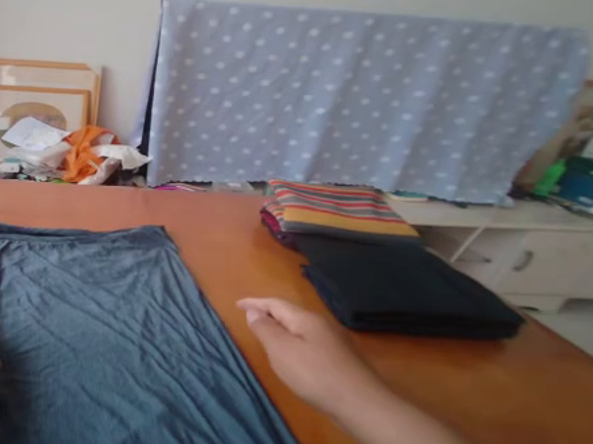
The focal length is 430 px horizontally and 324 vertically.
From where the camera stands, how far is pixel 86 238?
574 millimetres

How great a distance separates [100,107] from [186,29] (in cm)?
48.4

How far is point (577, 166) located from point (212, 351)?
2186 millimetres

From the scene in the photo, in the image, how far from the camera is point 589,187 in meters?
2.279

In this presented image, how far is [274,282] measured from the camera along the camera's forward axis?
63.3cm

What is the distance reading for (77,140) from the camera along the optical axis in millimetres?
1194

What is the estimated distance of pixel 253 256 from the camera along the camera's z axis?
704 millimetres

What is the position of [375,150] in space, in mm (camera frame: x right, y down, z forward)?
(244, -329, 1671)

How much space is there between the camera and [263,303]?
458 mm

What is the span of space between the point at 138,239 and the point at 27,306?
0.213 m

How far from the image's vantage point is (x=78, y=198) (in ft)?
2.296

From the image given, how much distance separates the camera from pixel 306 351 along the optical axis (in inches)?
15.25

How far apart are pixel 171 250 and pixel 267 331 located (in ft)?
0.804

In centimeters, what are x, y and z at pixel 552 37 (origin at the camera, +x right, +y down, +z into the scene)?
(69.6, -73.7, 159.0)

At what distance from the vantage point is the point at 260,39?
48.39 inches

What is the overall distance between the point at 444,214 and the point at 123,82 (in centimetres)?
131.3

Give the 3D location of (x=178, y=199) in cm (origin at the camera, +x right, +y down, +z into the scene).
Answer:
(-20.8, -4.8, 81.0)
